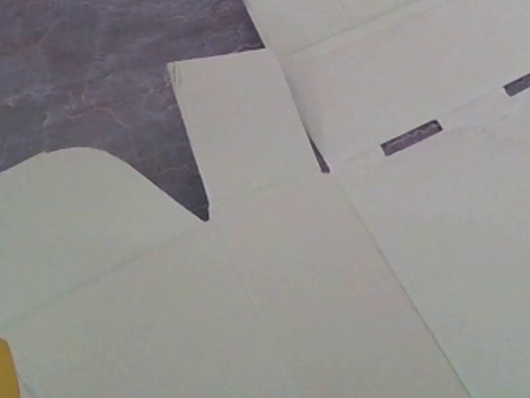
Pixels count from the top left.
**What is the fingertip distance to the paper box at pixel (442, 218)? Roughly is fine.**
9 cm

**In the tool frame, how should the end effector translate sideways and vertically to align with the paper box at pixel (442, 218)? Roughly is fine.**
right by 4 cm; down by 3 cm

